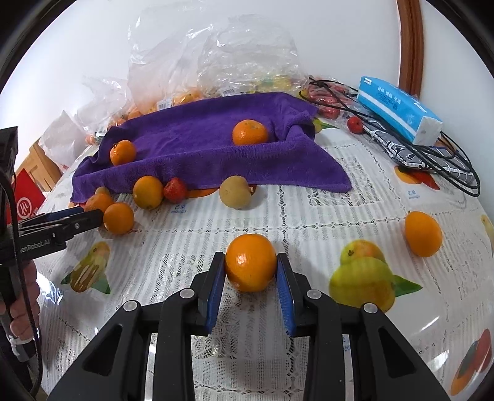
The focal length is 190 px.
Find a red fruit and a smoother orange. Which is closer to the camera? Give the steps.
Red fruit: pixel (175, 190), depth ~ 16.9 cm
Smoother orange: pixel (251, 255), depth ~ 10.4 cm
Depths: 10.4 < 16.9
Closer to the camera: smoother orange
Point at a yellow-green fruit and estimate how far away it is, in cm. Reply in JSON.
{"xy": [364, 280], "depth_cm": 10.9}
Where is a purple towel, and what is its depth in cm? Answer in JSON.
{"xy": [186, 142], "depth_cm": 25.9}
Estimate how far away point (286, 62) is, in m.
0.238
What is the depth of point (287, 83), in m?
0.270
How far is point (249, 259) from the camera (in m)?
0.103
